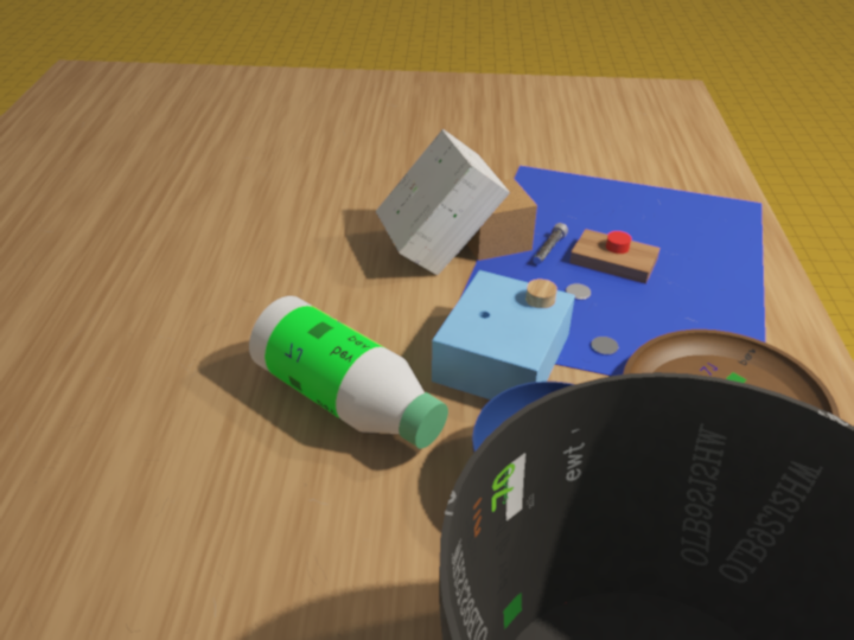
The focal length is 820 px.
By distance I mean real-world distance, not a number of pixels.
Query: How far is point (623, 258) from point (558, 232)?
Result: 6.0 cm
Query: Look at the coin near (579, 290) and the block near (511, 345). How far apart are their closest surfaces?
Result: 4.2 cm
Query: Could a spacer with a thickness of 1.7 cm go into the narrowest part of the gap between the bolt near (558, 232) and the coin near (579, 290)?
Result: yes
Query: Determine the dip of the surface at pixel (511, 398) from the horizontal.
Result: 83°
